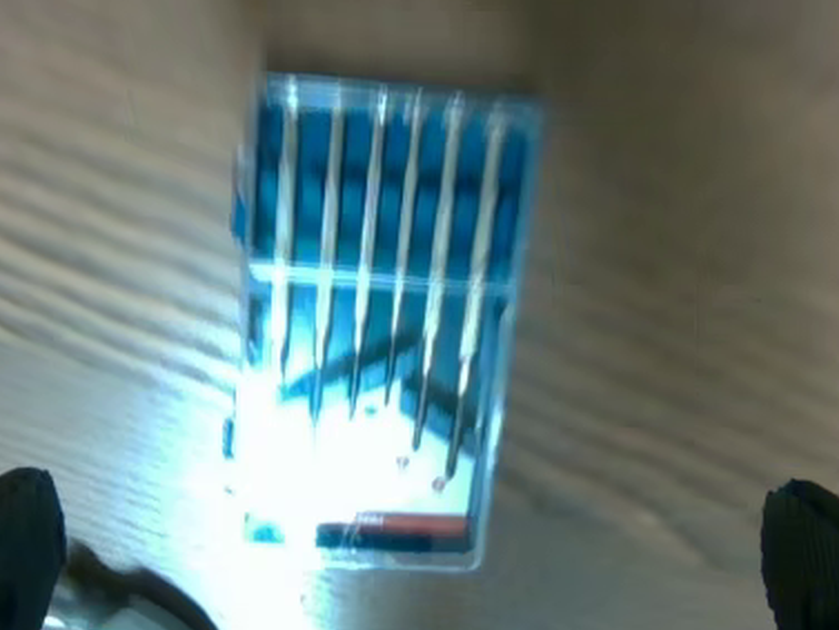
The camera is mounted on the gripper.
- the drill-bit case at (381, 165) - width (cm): 7.2
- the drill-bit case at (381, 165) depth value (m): 0.183
